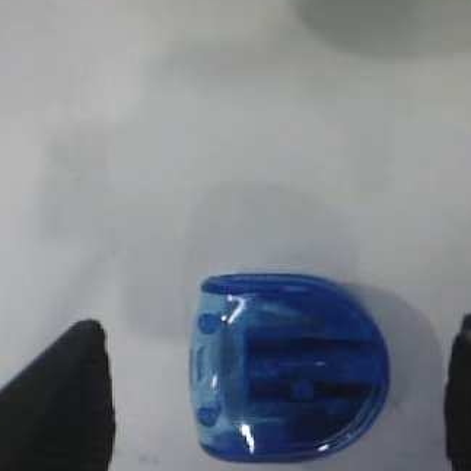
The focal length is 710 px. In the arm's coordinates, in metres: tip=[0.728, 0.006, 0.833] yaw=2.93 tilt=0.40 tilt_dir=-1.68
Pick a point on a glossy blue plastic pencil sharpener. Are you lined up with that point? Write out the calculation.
Glossy blue plastic pencil sharpener: at (289, 357)
Going straight down, the gripper lands at: (277, 307)
Offset right in the picture: about 0.002 m
Offset up in the picture: about -0.011 m
Picture right, in the arm's axes = (cos(yaw), sin(yaw)) = (cos(2.93), sin(2.93)) = (-0.978, 0.210)
Picture up, in the arm's axes = (-sin(yaw), cos(yaw)) = (-0.210, -0.978)
Move = offset right * picture right + offset up * picture up = 0.002 * (-0.978, 0.210) + (-0.011) * (-0.210, -0.978) = (0.000, 0.011) m
New position = tip + move = (0.728, 0.006) + (0.000, 0.011) = (0.728, 0.017) m
Distance to move = sqrt(0.000^2 + 0.011^2) = 0.011 m
Lined up (within 0.02 m)? 0.011 < 0.02, so yes
